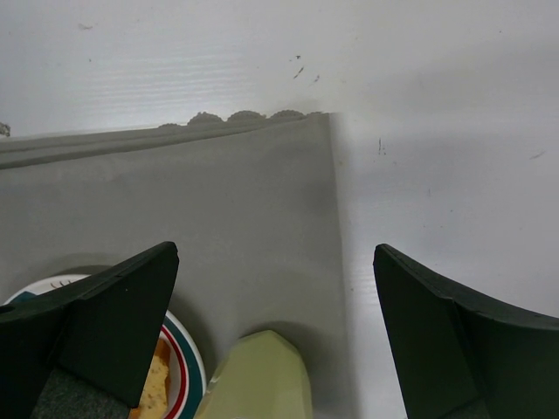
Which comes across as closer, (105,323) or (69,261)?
(105,323)

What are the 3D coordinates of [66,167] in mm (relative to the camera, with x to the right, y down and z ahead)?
(-175, -32, 269)

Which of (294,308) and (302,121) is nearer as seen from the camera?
(302,121)

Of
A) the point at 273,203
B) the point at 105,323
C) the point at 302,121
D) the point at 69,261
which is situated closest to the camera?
the point at 105,323

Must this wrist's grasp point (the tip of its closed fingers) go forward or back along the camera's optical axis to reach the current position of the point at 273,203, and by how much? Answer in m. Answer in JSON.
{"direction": "forward", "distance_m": 0.125}

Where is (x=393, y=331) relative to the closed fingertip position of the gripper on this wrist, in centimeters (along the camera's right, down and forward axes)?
(4.3, 2.5, -2.9)

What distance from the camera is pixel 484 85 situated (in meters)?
0.26

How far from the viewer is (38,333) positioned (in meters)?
0.07

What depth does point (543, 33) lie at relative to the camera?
9.79 inches

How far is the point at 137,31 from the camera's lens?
0.860 ft

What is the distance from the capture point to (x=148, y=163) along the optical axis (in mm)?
265

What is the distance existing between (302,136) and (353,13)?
100 millimetres

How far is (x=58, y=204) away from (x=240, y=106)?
0.562 feet

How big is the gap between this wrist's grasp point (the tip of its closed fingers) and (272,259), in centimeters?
13.9

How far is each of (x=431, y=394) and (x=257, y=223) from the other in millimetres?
206

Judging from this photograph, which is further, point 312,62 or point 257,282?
point 257,282

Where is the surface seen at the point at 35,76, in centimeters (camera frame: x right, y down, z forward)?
(-20.3, -10.5, 27.2)

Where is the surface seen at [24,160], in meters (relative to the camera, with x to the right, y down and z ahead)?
(-0.218, -0.039, 0.281)

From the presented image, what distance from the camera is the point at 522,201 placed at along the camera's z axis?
0.27 meters

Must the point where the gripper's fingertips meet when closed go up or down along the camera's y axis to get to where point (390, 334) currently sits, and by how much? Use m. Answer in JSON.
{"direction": "down", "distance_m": 0.027}

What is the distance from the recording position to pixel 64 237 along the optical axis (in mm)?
292

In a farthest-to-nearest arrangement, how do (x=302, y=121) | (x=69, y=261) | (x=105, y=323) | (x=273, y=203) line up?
(x=69, y=261)
(x=273, y=203)
(x=302, y=121)
(x=105, y=323)

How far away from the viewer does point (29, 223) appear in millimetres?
288

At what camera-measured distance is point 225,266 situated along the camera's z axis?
29.1cm

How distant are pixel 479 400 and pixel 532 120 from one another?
268 mm

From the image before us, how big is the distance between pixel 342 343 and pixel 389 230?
107mm

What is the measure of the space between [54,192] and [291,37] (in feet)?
0.75
